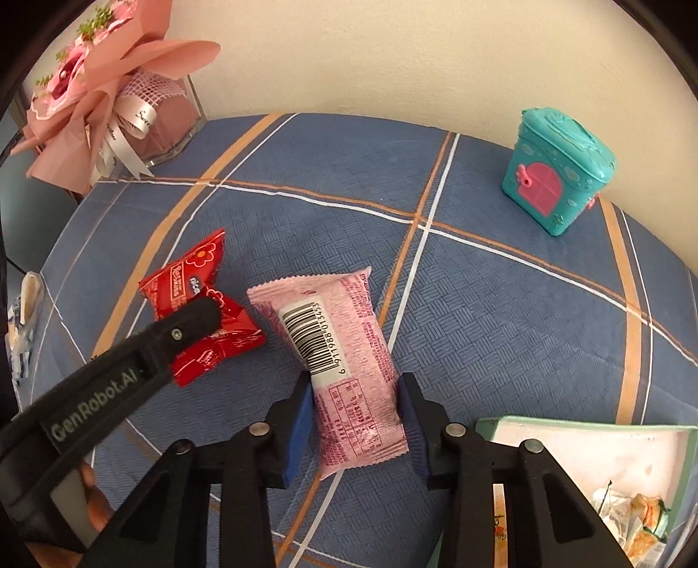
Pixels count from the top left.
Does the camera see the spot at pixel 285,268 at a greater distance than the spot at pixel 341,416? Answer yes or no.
yes

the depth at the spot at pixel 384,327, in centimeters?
roughly 15.2cm

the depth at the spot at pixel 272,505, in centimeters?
roughly 11.7cm

